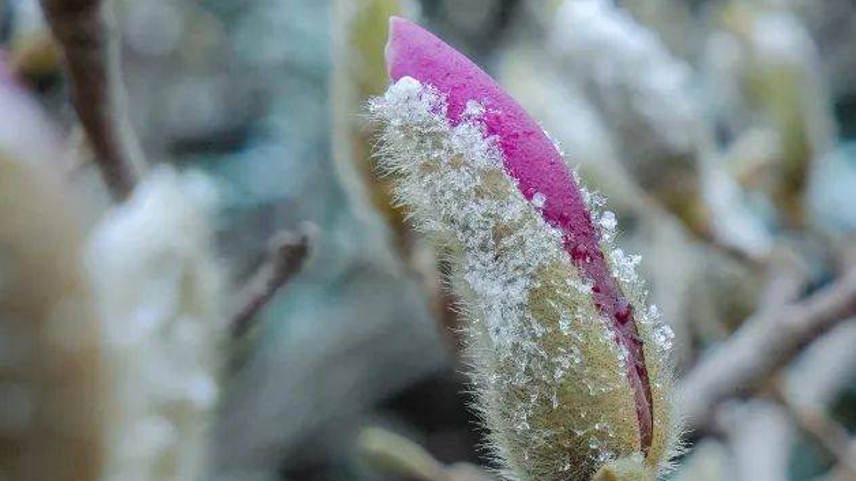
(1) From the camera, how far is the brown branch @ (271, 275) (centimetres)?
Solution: 16.5 cm.
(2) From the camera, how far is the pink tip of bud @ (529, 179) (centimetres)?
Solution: 13.4 cm.
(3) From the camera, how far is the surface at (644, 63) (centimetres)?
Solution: 19.4 cm.
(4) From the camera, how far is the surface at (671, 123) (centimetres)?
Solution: 19.5 cm.
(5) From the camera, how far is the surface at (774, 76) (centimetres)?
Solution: 21.5 cm.
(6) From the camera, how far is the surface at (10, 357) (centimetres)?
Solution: 10.3 cm.
